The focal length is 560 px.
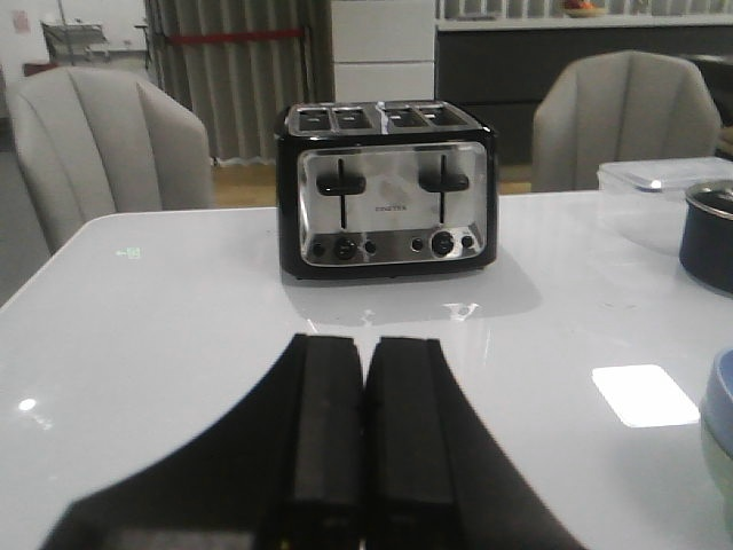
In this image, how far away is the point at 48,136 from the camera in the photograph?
1.34 metres

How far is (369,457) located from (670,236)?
75.8 centimetres

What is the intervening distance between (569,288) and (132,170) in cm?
125.2

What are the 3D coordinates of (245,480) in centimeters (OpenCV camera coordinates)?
(-1.5, 2.9, 7.1)

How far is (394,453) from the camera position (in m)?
0.08

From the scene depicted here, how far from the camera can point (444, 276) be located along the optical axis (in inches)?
27.00

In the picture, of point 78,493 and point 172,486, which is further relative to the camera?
point 78,493

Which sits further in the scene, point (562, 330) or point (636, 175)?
point (636, 175)

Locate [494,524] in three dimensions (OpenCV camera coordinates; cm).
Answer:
(1.5, 3.3, 6.8)

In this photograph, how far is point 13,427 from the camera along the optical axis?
0.45 meters

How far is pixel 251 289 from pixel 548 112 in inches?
49.93

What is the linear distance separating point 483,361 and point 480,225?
0.625 ft

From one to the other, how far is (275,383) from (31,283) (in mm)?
705

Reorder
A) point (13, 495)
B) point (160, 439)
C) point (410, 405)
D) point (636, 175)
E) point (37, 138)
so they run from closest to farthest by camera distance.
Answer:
point (410, 405), point (13, 495), point (160, 439), point (636, 175), point (37, 138)

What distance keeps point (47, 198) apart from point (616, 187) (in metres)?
1.20

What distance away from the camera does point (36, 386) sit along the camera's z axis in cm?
49.5

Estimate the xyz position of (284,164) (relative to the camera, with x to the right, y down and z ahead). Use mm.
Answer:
(-90, -93, 612)

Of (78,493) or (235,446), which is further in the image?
(78,493)

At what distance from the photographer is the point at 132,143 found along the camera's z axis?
4.940 feet

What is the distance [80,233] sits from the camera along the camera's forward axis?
839mm

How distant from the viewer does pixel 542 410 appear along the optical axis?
1.496 feet

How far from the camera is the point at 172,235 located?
0.82 meters

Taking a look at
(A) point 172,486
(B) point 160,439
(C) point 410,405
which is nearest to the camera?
(A) point 172,486
